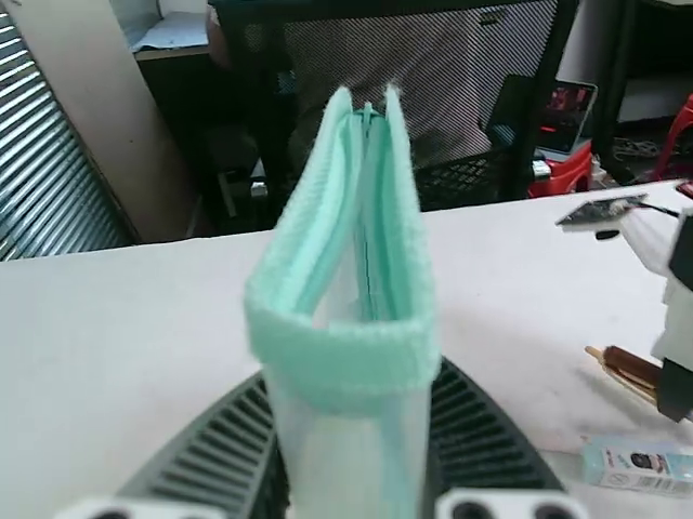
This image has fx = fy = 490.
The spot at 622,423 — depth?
0.296 metres
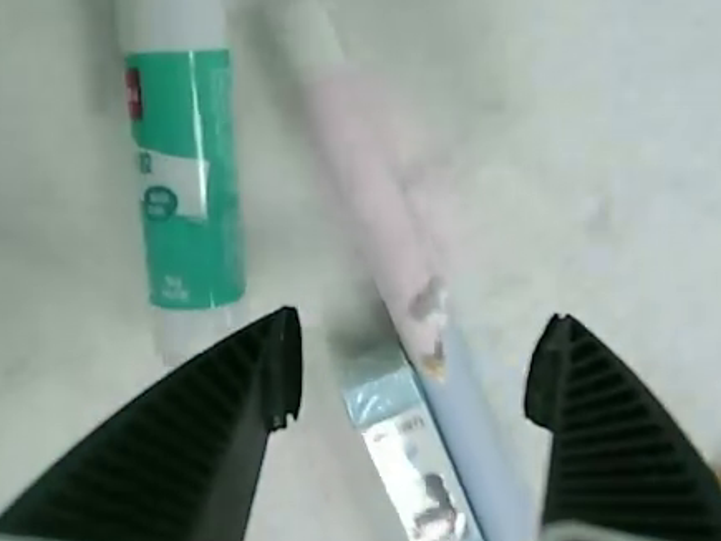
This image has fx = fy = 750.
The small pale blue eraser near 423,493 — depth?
0.178 metres
